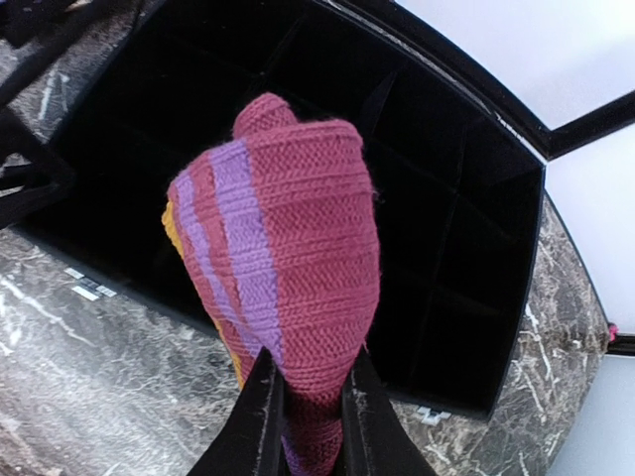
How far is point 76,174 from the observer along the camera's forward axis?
0.17m

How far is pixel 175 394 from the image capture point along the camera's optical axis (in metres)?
0.22

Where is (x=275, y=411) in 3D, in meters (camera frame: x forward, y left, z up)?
(0.058, 0.006, -0.032)

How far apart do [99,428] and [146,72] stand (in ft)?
0.85

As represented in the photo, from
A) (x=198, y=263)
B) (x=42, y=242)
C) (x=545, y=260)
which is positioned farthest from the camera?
(x=545, y=260)

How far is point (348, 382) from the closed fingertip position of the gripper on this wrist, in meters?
0.02

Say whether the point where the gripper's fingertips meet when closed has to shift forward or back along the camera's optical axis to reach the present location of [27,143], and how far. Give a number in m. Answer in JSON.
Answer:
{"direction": "forward", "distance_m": 0.033}

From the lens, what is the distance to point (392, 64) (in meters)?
0.23

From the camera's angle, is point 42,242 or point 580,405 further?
point 580,405

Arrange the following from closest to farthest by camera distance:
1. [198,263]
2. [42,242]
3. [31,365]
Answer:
[198,263]
[42,242]
[31,365]

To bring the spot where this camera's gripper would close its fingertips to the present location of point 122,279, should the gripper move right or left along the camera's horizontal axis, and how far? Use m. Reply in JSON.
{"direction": "left", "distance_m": 0.097}

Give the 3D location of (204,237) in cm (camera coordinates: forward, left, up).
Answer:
(7.6, 2.4, 0.0)

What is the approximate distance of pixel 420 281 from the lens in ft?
0.76

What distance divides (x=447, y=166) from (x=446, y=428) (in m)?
0.25

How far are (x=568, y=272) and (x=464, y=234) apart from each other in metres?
0.27

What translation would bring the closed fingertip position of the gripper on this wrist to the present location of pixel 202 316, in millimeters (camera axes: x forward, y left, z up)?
(88, 56, -11)

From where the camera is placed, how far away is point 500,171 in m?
0.27

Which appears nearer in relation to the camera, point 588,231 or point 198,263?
point 198,263

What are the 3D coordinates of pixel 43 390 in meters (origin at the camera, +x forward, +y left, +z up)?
(0.185, 0.199, -0.114)

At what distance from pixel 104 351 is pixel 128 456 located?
8.6 cm

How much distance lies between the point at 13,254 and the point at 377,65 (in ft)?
1.03

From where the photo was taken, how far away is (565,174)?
35.2 centimetres

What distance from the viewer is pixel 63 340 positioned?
0.20 m

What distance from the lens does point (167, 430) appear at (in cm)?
21.2

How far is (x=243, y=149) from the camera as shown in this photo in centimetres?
6.6

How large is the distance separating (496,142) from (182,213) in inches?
10.48

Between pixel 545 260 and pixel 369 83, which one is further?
pixel 545 260
